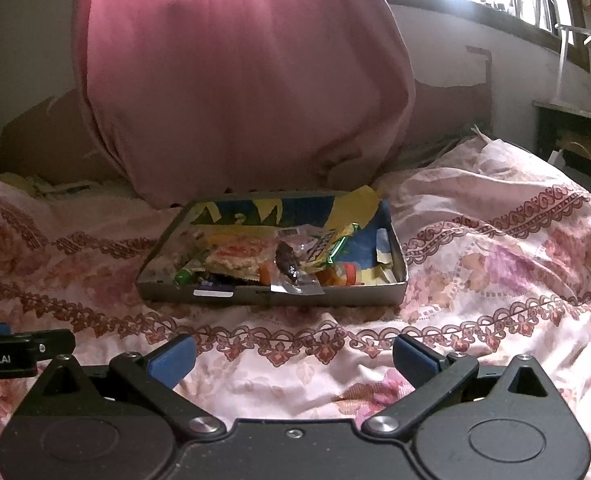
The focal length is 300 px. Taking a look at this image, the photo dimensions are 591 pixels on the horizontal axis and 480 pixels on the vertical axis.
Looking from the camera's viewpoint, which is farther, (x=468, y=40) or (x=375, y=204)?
(x=468, y=40)

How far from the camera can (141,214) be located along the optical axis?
1.962 ft

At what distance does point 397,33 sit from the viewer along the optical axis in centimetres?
48.5

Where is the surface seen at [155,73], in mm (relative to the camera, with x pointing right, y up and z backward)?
(-362, 442, -653)

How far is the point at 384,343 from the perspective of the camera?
0.978 feet

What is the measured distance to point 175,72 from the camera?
65.9cm

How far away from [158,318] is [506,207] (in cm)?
55.5

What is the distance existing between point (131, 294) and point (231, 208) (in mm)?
261

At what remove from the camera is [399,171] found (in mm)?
697

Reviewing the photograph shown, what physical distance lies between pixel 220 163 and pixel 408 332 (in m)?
0.641

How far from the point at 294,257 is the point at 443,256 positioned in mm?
216

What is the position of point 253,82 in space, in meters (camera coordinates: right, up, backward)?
(-0.099, 0.373, -0.649)

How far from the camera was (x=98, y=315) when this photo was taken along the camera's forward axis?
1.149ft

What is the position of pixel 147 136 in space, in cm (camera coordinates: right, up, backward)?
(-38.0, 27.3, -69.4)

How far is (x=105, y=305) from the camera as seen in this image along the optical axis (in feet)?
1.200

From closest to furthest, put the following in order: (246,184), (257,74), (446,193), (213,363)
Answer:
(213,363) → (446,193) → (257,74) → (246,184)

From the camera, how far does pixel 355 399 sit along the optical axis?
24.7 centimetres

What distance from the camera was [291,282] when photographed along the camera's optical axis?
314 millimetres

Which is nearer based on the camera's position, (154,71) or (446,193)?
(446,193)

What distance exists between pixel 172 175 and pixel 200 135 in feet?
0.408

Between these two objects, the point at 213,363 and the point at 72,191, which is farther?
the point at 72,191

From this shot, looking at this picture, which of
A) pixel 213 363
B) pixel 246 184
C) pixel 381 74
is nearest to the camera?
pixel 213 363

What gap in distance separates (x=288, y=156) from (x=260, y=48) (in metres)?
0.284
